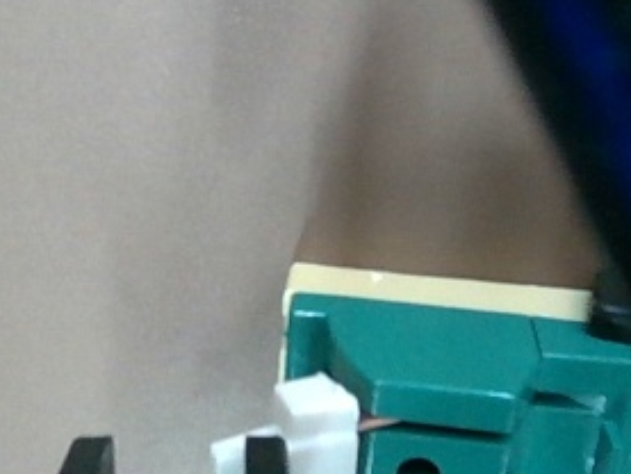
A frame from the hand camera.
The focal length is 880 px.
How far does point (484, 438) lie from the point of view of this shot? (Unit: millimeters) 172 mm
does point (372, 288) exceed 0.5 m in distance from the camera no
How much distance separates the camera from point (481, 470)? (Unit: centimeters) 17.3 cm
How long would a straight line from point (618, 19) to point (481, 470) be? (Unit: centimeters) 9.1 cm
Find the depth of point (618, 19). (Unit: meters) 0.176 m
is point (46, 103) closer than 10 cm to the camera no
